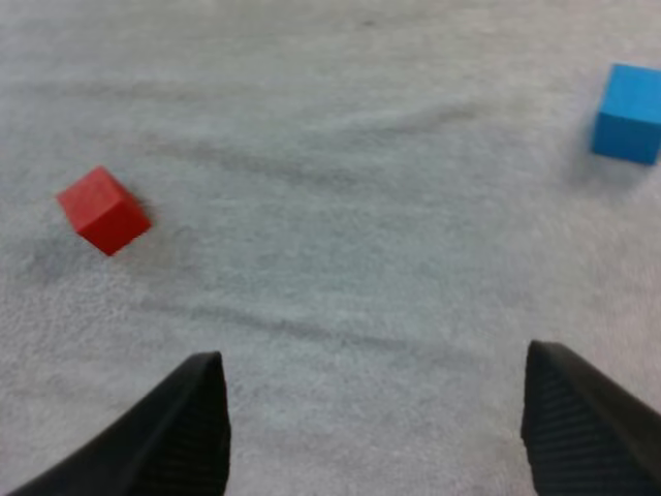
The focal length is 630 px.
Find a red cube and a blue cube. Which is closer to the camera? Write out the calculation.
Red cube: pixel (103, 211), depth ≈ 43.2 cm
Blue cube: pixel (630, 127), depth ≈ 37.4 cm
Compare the depths: 37.4 < 43.2
Answer: blue cube
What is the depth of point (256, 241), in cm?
43.8
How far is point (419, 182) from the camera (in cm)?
42.8
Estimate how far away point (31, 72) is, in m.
0.57
